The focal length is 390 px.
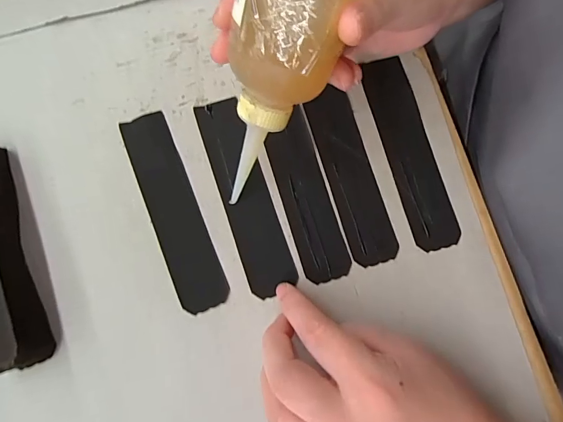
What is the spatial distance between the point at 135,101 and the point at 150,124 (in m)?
0.021

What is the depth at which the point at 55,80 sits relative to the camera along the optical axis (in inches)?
10.99

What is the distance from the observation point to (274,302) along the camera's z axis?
251 mm

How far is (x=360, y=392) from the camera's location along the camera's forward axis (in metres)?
0.189

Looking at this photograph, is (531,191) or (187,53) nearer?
(531,191)

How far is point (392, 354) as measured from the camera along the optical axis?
210 mm

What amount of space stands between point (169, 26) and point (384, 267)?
9.13 inches

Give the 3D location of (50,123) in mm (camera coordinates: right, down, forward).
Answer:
(-162, -62, 273)

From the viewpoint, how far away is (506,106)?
21.8 cm

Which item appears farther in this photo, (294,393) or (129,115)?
(129,115)

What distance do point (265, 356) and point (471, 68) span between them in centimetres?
26.2

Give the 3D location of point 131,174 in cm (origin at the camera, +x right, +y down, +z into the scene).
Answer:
(-10.3, -2.5, 26.8)

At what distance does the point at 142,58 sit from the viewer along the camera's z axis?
0.284 m

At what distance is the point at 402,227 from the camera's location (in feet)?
0.855

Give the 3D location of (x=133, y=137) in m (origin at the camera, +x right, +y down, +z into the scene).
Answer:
(-0.103, -0.051, 0.272)

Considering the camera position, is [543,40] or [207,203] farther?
[207,203]

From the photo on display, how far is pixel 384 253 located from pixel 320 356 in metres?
0.088

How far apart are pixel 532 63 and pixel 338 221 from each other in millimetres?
138

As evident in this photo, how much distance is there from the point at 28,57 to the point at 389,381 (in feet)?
1.043

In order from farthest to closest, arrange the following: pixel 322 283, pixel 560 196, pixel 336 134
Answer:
pixel 336 134, pixel 322 283, pixel 560 196

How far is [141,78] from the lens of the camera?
280 mm

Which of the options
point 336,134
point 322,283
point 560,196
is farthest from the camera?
point 336,134

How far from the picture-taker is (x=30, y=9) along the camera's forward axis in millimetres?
289
